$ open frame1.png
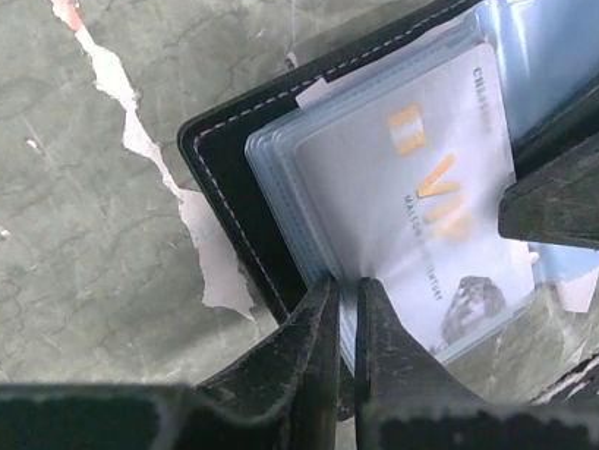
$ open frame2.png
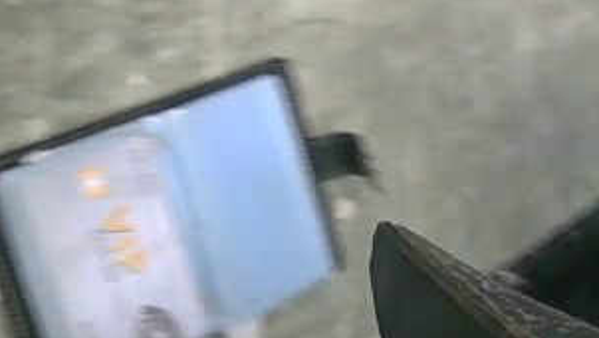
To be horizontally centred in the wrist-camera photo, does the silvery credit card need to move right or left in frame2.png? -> Right.
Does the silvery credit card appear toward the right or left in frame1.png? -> Right.
